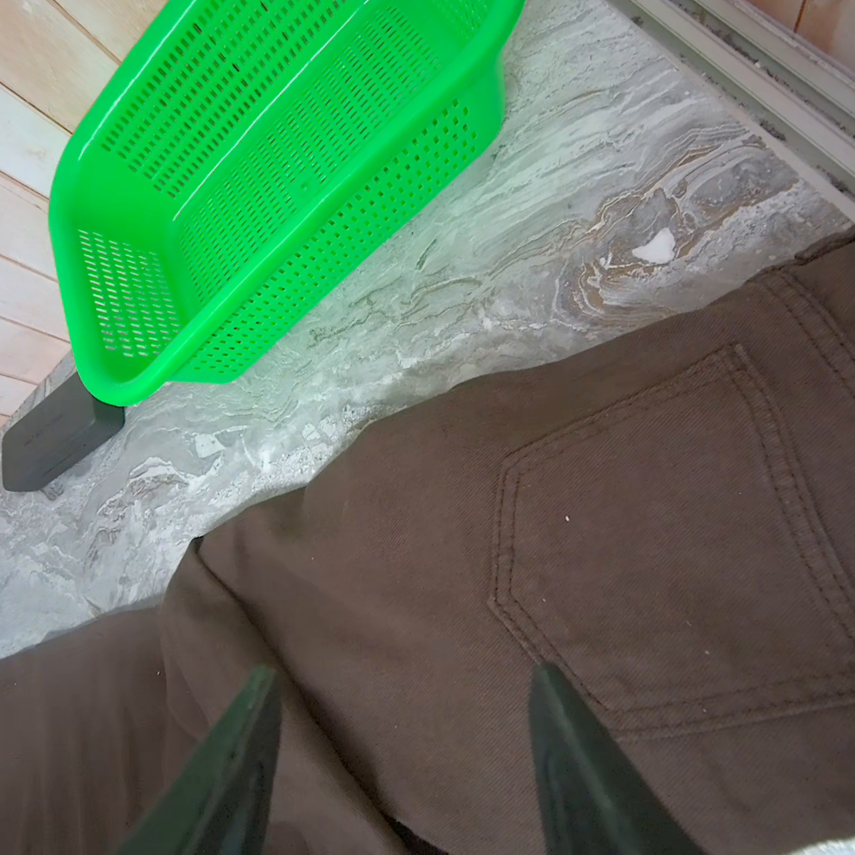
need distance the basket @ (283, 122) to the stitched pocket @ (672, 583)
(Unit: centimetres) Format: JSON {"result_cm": 44.1}
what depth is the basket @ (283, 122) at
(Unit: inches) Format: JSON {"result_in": 16.7}
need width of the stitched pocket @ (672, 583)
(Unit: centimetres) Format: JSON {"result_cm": 11.7}
